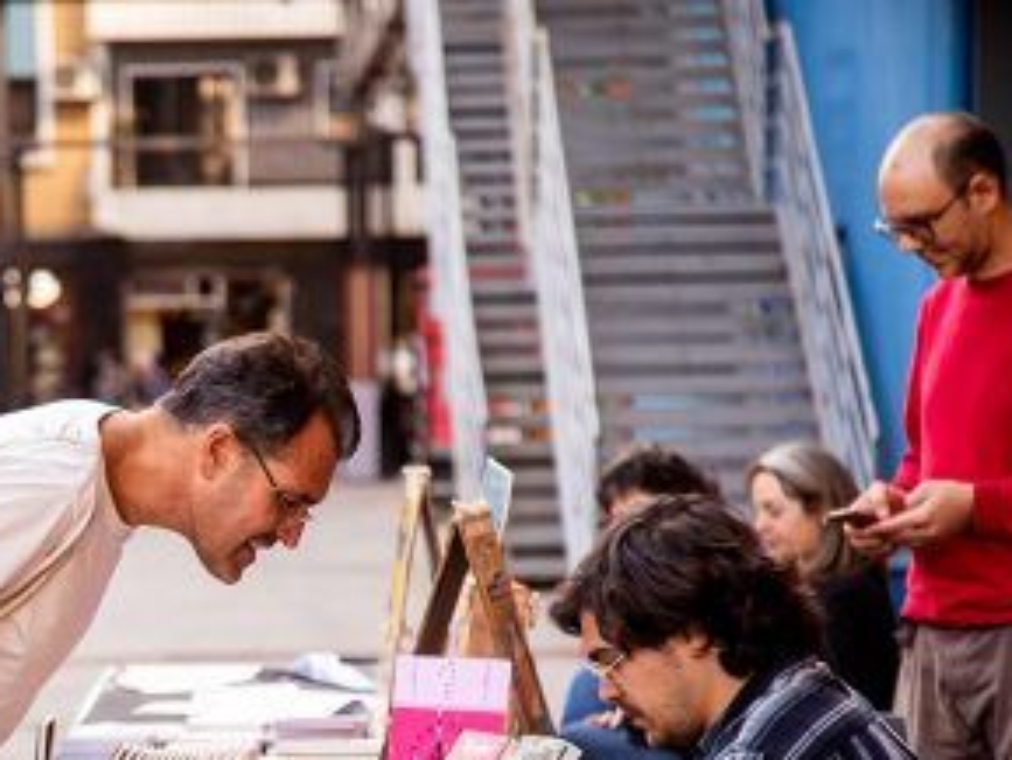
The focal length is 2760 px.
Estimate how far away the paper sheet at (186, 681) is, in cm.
738.1
